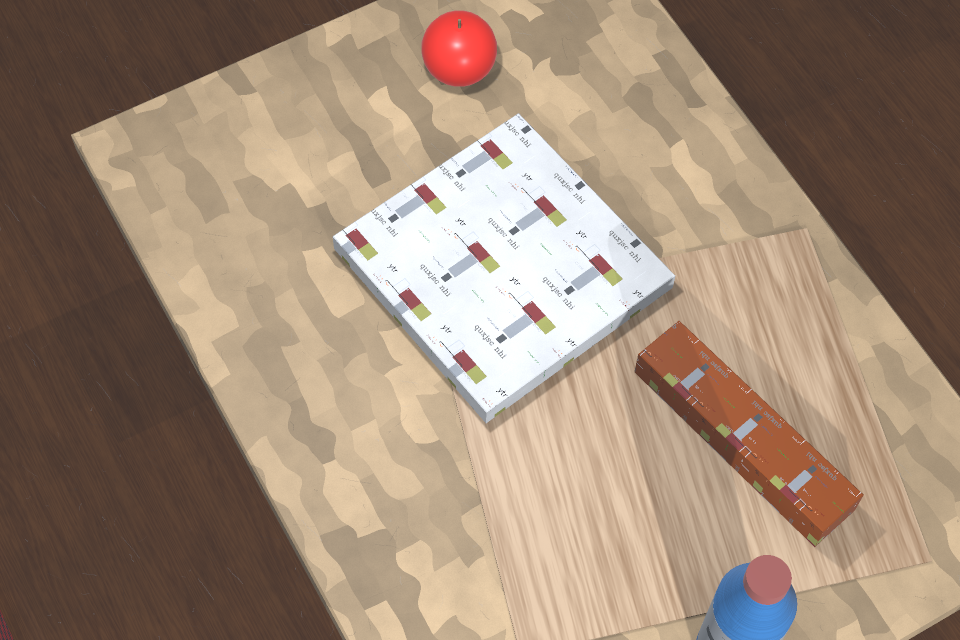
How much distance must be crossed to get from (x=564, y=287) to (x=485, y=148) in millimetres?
147

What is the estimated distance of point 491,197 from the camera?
1428mm

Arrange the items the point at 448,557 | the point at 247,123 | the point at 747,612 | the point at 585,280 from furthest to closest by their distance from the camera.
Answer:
the point at 247,123, the point at 585,280, the point at 448,557, the point at 747,612

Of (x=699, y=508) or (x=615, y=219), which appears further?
(x=615, y=219)

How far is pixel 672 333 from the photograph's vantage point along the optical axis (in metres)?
1.36

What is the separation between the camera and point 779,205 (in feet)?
4.78

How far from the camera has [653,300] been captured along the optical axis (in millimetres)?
1407

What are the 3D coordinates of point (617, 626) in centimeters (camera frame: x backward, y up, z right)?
(-128.4, -22.8, 10.2)

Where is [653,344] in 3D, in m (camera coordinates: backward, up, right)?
(-1.354, -0.019, 0.136)

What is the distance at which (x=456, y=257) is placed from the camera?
140.1 centimetres

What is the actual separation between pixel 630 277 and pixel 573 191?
9.2 centimetres

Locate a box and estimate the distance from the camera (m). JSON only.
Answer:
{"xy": [503, 265], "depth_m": 1.399}

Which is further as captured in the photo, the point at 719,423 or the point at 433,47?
the point at 433,47

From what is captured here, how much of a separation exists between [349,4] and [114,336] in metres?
0.58

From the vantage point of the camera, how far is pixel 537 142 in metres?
1.45

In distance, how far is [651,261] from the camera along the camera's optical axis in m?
1.40

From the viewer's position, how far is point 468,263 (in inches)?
55.08

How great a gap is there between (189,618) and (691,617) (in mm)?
857
